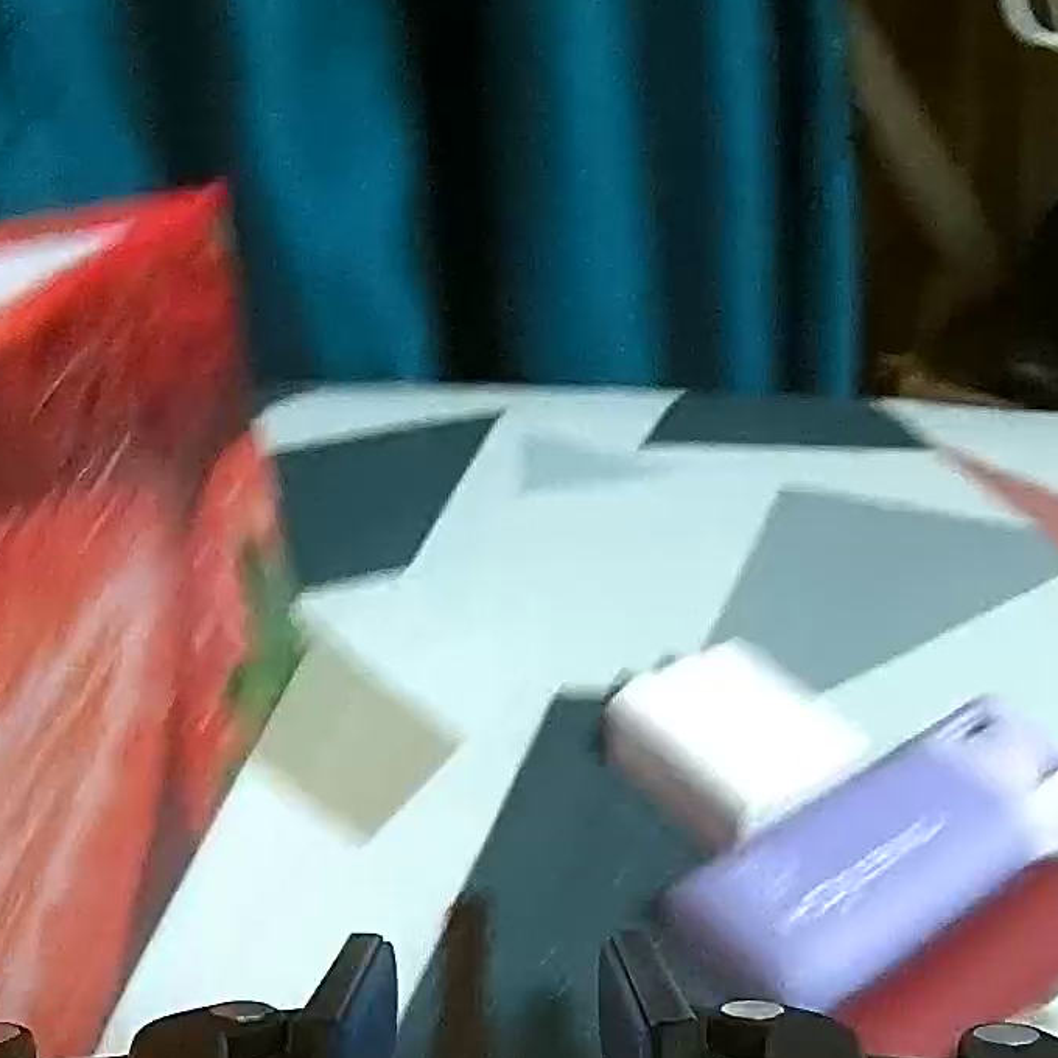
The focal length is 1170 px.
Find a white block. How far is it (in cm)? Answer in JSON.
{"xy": [732, 741], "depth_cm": 24.2}
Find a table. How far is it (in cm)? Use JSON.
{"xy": [862, 564], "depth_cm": 34.1}
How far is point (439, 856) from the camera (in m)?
0.254
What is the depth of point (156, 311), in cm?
22.8
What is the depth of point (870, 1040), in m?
0.174
